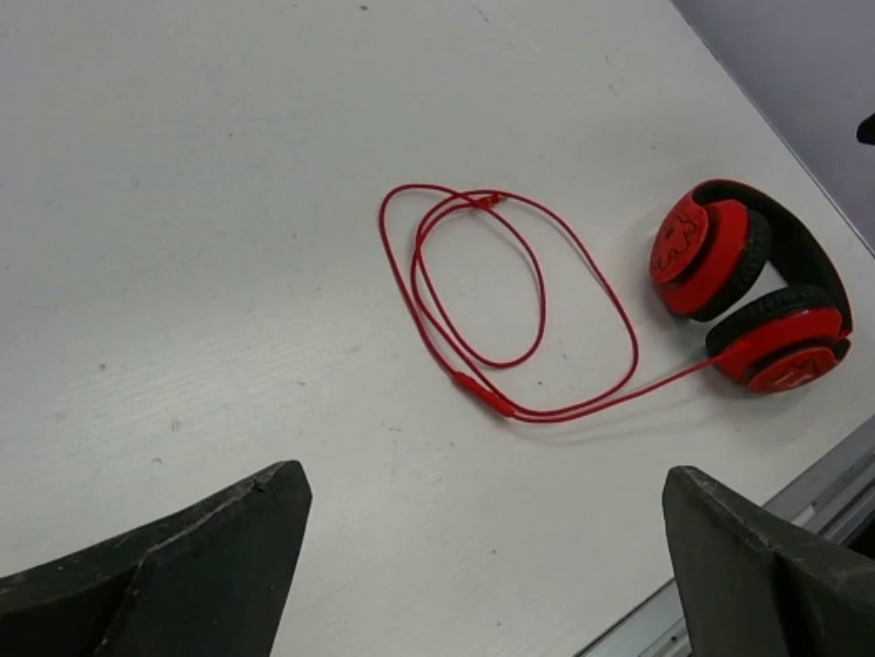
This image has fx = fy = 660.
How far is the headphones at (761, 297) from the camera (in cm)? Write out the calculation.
True span ≈ 15.7 cm
Edge pixels: (682, 200), (823, 372)
Apparent span = √((823 − 682)² + (372 − 200)²) = 222 px
Distance = focal length × true span ÷ apparent span = 660 × 15.7 ÷ 222 = 46.7 cm
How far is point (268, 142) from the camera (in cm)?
41.6
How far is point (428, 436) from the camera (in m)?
0.37
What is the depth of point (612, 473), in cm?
41.3
